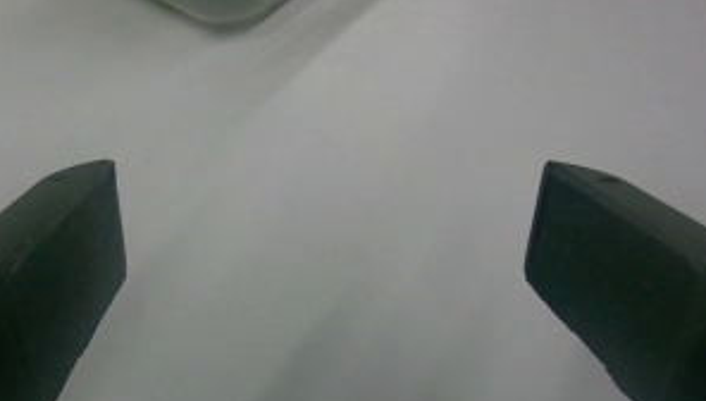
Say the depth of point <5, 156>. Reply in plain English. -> The camera sees point <5, 156> at a depth of 0.177 m.
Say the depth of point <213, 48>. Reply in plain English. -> The camera sees point <213, 48> at a depth of 0.209 m.
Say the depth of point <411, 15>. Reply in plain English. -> The camera sees point <411, 15> at a depth of 0.219 m.
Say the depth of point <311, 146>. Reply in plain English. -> The camera sees point <311, 146> at a depth of 0.178 m.
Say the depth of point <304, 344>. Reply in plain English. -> The camera sees point <304, 344> at a depth of 0.138 m.
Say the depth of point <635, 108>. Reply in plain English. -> The camera sees point <635, 108> at a depth of 0.186 m.
